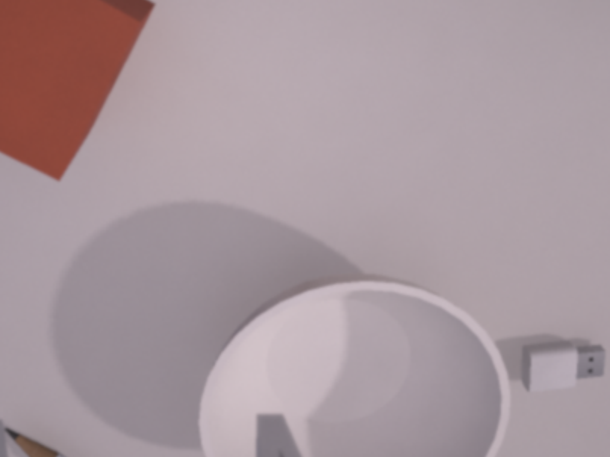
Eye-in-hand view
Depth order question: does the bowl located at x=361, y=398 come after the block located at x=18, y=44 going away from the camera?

Yep.

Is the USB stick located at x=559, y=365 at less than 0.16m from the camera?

Nope.

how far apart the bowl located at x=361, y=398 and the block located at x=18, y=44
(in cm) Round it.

19cm.

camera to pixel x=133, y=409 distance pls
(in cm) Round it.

28cm.

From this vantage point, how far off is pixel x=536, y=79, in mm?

242mm.

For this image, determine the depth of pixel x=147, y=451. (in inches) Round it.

11in.

